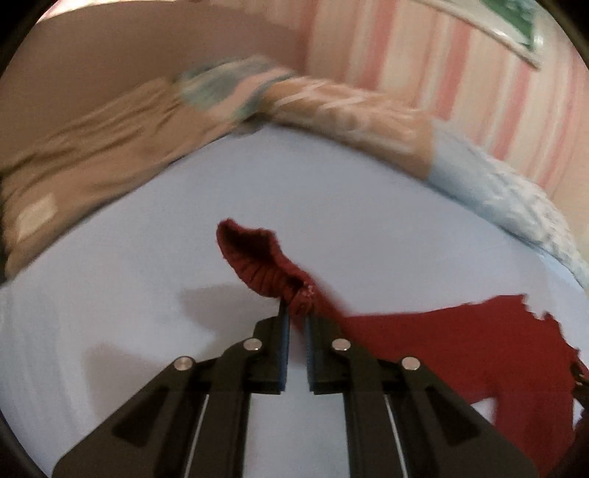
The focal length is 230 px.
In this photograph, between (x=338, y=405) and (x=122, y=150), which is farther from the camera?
(x=122, y=150)

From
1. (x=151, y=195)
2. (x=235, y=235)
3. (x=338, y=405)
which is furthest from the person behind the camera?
(x=151, y=195)

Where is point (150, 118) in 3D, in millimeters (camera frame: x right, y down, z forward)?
(-363, -310, 425)

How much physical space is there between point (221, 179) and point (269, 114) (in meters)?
0.459

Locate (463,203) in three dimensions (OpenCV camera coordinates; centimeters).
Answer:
(50.8, -11.5, 53.8)

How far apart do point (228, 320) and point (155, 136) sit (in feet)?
1.478

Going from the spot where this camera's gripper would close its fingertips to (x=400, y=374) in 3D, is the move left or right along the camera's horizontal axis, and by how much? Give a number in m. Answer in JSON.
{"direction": "right", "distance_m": 0.036}

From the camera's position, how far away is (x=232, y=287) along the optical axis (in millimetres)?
229

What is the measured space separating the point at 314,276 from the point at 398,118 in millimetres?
572

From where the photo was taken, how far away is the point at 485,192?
486 millimetres

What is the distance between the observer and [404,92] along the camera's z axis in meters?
1.125

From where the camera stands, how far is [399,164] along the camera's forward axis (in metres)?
0.586

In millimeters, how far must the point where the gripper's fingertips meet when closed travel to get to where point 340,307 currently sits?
122

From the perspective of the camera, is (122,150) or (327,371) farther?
(122,150)

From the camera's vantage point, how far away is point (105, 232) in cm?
23.7

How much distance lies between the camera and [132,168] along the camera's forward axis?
329mm

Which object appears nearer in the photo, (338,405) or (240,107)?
(338,405)

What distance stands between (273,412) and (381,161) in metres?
0.656

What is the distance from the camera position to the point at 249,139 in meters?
0.552

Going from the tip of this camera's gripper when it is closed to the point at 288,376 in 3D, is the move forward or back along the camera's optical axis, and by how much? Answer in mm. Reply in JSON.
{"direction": "forward", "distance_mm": 40}

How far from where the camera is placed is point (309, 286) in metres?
0.116

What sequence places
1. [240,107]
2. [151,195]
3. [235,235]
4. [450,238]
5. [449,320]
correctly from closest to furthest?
[235,235] < [449,320] < [151,195] < [450,238] < [240,107]

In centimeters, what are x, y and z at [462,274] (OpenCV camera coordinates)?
(29.2, 5.8, 31.2)

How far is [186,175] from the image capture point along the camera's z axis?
1.228 ft

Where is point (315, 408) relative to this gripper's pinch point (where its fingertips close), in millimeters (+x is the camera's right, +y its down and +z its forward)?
(18, 104, 21)

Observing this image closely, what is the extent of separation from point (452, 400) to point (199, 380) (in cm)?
8.2

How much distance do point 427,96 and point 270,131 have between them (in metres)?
1.207
